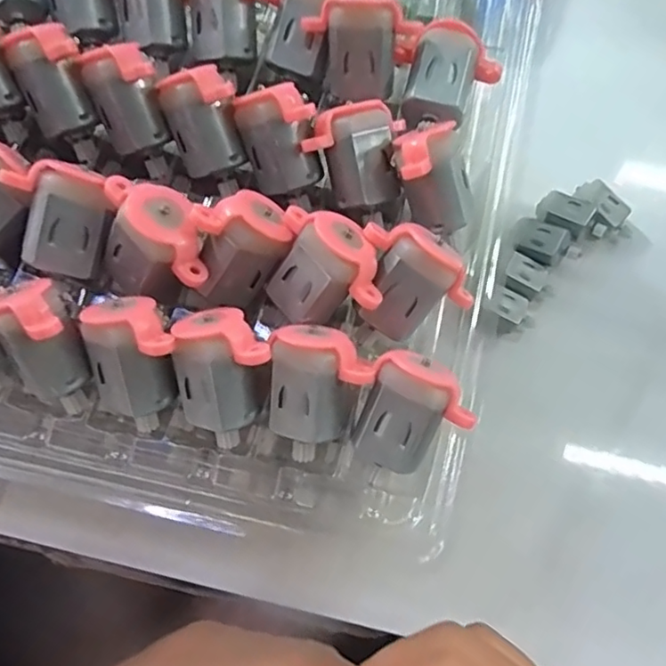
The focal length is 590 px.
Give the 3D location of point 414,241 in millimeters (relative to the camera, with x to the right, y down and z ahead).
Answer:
(21, -23, 148)

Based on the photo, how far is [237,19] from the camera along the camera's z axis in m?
0.181

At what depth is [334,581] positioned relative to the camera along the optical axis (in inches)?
10.26

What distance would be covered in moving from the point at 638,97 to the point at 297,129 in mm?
266

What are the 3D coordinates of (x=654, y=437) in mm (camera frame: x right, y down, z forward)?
(151, 49, 266)

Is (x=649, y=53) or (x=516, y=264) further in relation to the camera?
(x=649, y=53)

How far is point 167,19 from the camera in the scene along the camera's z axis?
183mm

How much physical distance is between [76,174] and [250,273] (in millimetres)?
49

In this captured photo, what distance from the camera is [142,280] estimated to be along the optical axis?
0.156m

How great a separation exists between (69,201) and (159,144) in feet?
0.112

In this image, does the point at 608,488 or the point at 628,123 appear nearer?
the point at 608,488

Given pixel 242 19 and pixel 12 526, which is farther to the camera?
pixel 12 526

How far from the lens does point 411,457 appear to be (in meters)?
0.146

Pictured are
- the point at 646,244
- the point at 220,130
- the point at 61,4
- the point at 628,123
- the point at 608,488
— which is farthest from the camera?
the point at 628,123

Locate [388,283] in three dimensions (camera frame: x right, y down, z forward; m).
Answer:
(0.015, -0.013, 0.151)

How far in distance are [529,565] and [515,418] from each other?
2.64 inches

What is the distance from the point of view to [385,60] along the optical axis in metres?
0.172

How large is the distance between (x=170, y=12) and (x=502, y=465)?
224 mm

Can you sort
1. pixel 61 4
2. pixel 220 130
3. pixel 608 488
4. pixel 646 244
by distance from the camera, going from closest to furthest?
pixel 220 130 → pixel 61 4 → pixel 608 488 → pixel 646 244

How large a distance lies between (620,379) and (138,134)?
0.233 meters

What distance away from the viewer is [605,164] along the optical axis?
1.041 feet

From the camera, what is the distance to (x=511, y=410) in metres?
0.279

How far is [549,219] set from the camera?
28.8 cm
